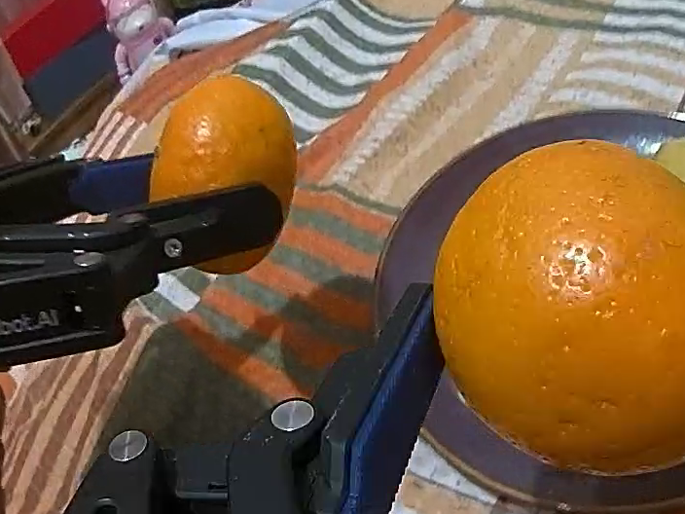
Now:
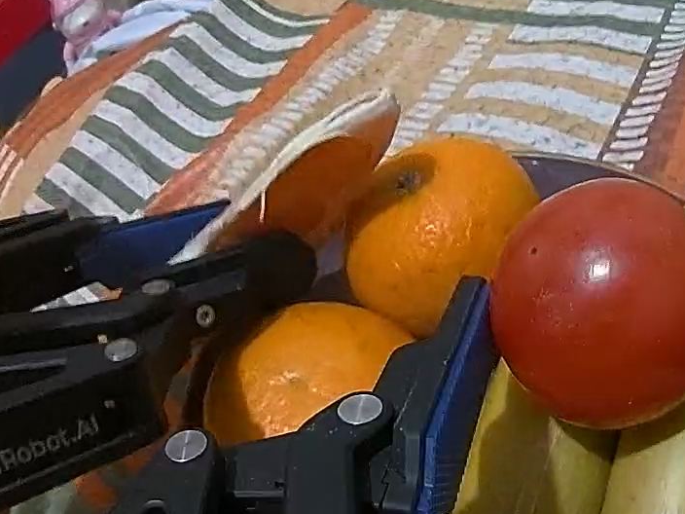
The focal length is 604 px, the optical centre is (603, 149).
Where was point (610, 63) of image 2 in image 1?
[674, 60]
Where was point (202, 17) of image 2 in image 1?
[321, 13]
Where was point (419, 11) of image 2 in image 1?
[514, 18]
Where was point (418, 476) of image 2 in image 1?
on the gripper
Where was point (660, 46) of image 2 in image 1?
out of view
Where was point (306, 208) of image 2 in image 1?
moved
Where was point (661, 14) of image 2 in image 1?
out of view
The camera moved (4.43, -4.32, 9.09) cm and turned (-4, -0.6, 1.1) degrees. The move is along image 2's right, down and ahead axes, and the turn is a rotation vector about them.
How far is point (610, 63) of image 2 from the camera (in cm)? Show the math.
Match in image 1: (674, 60)
Lens distortion: small
Corrected for the turn = (674, 60) rotated by (4, 0.6, -1.1) degrees = (679, 15)
Shift in x = 679 - 610 = 69 px
Pixels from centre = 679 - 603 = 76 px
Depth = (focal length * move right - pixels from centre * move ahead) / shift = (604 * 4.43 - 76 * 9.09) / 69 = (2675.72 - 690.84) / 69 = 1984.88 / 69 = 28.8 cm
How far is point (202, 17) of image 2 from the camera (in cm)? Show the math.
Match in image 1: (321, 13)
Lens distortion: too large to triangulate
Depth by eye ≈ 31.5 cm
